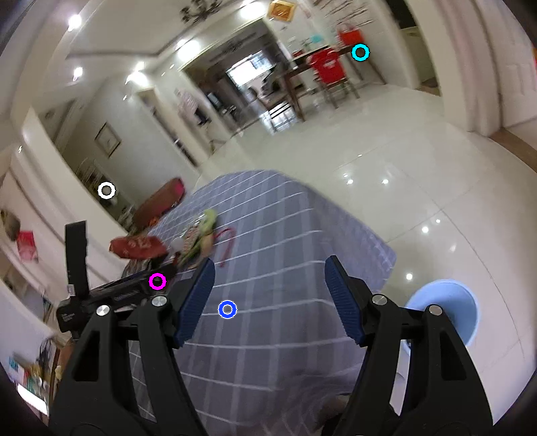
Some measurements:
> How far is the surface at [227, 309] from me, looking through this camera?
18 centimetres
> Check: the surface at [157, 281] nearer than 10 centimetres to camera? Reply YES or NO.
NO
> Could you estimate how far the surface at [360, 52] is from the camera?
213 centimetres
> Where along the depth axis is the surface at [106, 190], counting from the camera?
282 centimetres
